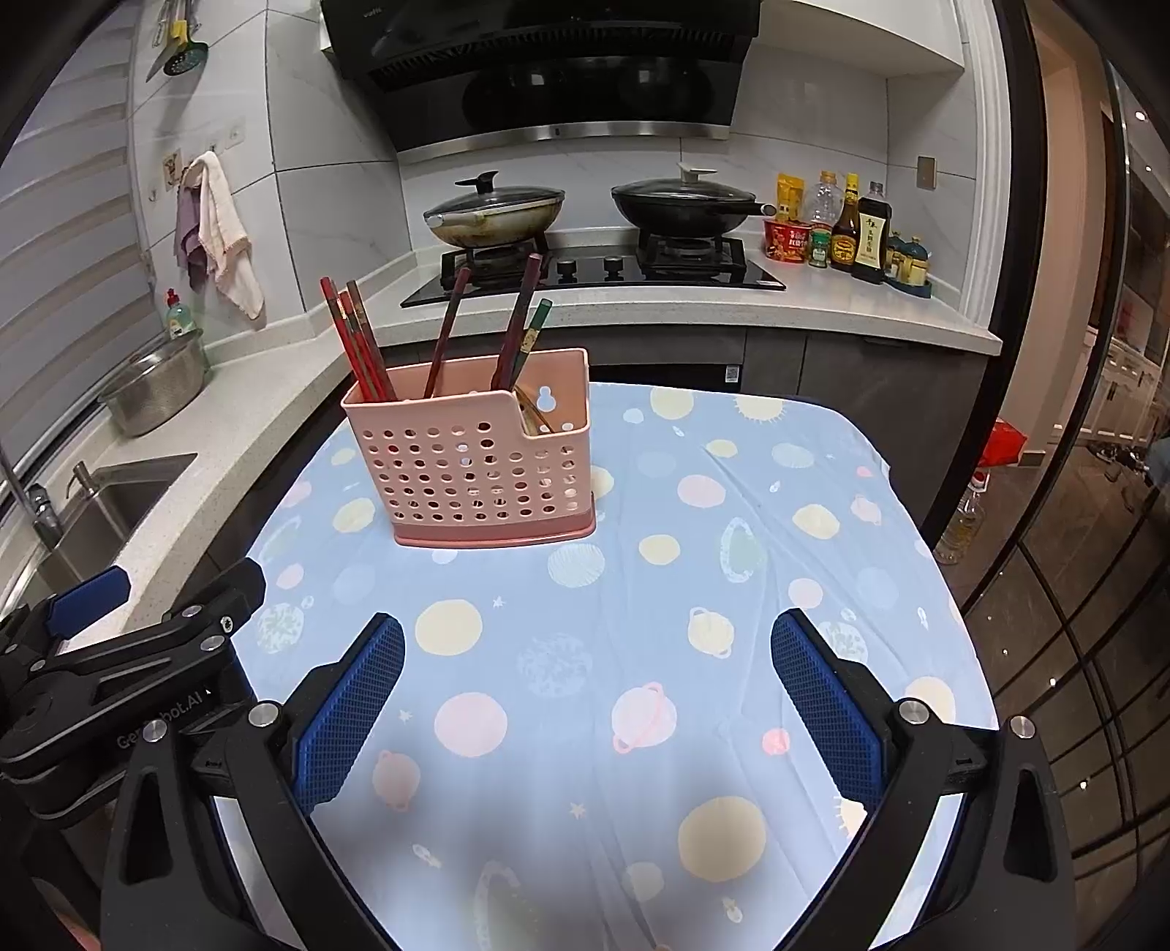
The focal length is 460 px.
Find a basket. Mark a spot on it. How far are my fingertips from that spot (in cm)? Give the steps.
Where the fingertips would meet: pixel (592, 617), depth: about 12.9 cm
Basket: pixel (457, 470), depth: about 33.1 cm
Ahead = object depth - fingertip depth = 33.1 - 12.9 = 20.2 cm
Right of the fingertips: about -9.9 cm
Down from the fingertips: about -5.2 cm
Straight-line distance = sqrt(ahead^2 + right^2 + down^2) = sqrt(20.2^2 + (-9.9)^2 + (-5.2)^2) = 23.1 cm
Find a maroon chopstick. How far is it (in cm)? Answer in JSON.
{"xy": [513, 335], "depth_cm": 26.2}
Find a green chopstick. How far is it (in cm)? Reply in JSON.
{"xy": [546, 305], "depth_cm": 25.5}
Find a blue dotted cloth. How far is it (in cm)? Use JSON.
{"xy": [586, 761], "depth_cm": 23.9}
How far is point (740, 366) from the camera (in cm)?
77.1
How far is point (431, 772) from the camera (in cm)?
23.2
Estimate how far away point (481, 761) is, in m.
0.24
